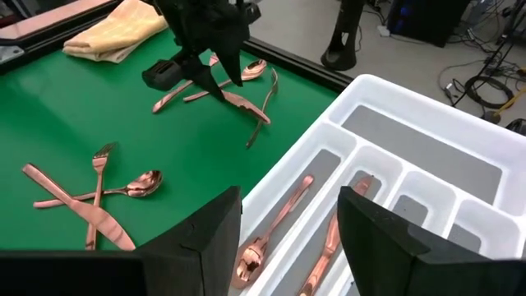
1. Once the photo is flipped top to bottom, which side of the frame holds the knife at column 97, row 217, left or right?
left
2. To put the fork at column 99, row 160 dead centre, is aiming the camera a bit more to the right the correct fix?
no
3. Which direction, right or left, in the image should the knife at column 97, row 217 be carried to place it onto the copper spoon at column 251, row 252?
right
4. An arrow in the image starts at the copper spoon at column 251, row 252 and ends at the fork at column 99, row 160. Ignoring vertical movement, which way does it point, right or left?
left
